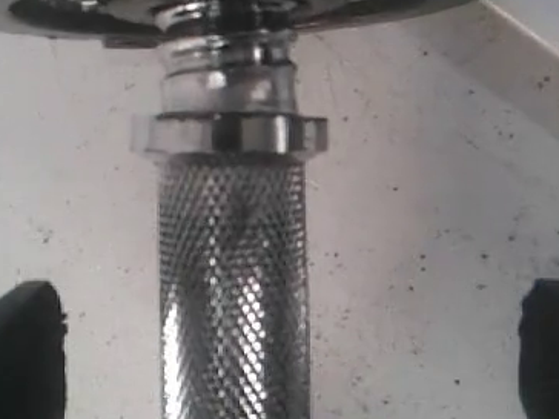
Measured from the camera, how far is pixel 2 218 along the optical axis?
0.575ft

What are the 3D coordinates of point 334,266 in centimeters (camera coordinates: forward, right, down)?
(17.2, 1.2, 1.3)

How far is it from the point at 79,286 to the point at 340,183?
0.209ft

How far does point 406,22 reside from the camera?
16.8cm

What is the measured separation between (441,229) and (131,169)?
71 mm

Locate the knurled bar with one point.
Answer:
(235,321)

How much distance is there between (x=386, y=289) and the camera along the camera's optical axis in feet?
0.562

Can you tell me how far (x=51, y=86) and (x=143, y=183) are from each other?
1.22 inches

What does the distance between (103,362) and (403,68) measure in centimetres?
9.5

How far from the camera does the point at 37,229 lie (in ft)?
0.574

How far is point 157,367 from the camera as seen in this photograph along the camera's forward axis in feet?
0.575

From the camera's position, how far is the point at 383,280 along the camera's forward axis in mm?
171

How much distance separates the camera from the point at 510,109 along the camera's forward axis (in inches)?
6.60

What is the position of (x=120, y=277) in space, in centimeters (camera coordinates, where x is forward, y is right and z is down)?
(17.4, -3.6, 1.5)

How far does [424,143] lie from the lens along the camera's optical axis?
169 mm
